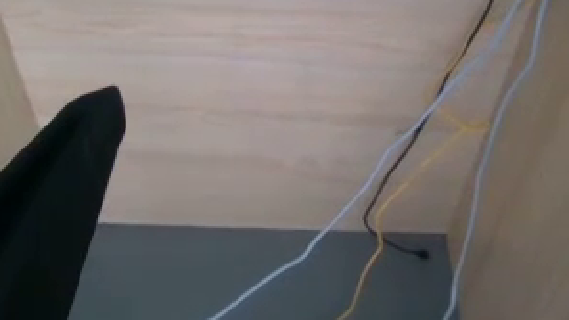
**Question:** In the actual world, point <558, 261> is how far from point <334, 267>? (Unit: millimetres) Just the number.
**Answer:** 526

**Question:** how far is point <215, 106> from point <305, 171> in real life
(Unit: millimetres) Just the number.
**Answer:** 220

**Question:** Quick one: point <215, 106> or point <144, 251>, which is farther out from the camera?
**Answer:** point <144, 251>

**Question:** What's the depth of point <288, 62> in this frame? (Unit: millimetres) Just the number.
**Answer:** 983

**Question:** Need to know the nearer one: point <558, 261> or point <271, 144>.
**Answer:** point <558, 261>

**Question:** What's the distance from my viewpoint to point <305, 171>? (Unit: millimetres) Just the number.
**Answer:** 1176

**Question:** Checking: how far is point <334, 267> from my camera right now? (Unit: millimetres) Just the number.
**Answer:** 1262

